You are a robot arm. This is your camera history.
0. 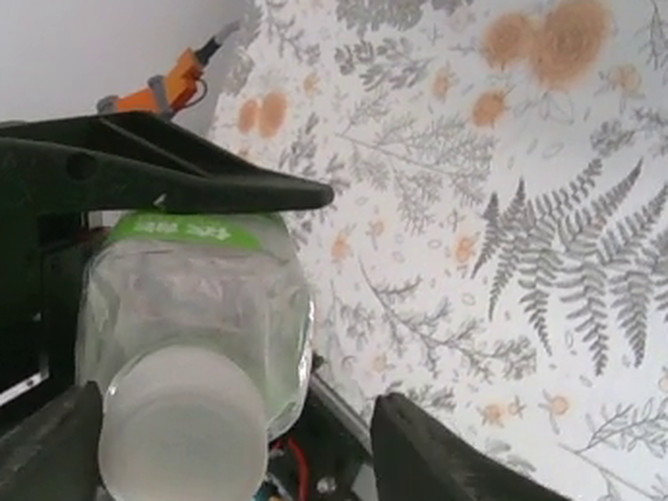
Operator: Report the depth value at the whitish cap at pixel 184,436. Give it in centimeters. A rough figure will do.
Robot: 13
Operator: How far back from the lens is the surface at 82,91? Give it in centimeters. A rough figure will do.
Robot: 72
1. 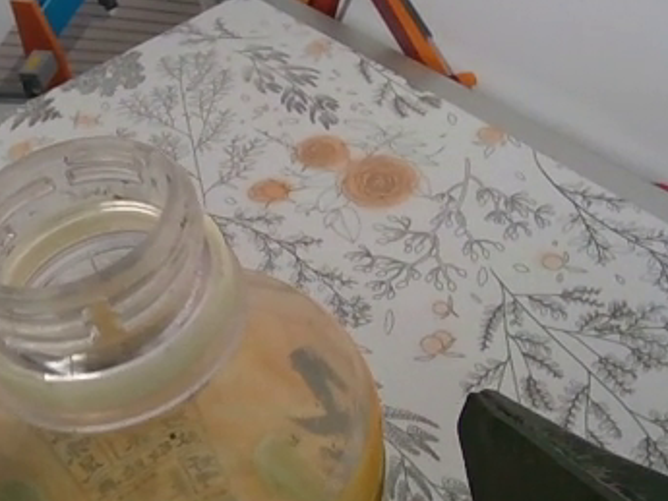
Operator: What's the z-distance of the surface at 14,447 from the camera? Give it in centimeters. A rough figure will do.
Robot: 9
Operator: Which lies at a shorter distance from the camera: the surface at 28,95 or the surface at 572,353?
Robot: surface at 572,353
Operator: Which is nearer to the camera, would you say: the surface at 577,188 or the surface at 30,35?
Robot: surface at 577,188
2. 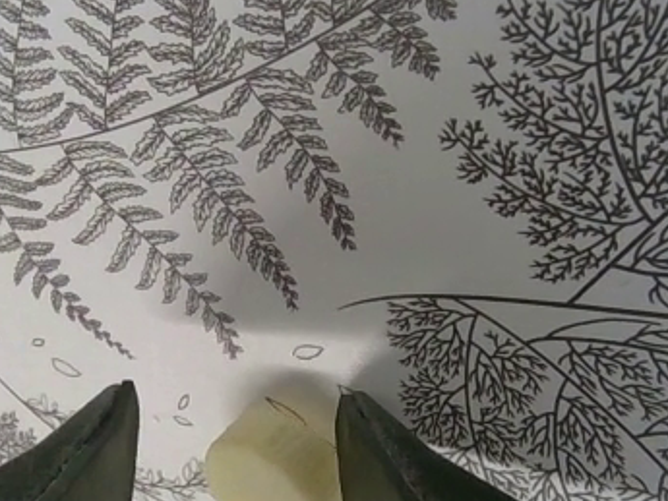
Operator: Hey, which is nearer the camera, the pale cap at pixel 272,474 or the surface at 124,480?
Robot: surface at 124,480
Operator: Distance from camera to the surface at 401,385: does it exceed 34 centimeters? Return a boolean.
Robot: False
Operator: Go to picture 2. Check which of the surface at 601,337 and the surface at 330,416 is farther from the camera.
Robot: surface at 330,416
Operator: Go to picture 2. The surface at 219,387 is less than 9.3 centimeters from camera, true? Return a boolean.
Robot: False
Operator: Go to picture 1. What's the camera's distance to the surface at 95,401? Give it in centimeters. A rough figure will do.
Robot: 8
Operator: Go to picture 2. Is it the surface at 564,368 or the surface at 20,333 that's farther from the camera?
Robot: surface at 20,333
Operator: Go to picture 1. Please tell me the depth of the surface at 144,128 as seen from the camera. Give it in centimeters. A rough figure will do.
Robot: 45
